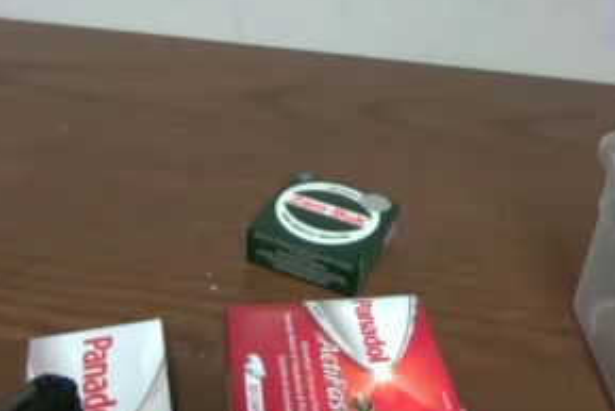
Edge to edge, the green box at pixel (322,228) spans 7 centimetres.
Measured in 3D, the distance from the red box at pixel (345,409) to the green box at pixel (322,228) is 12 centimetres.
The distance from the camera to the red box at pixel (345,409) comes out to 26 centimetres.
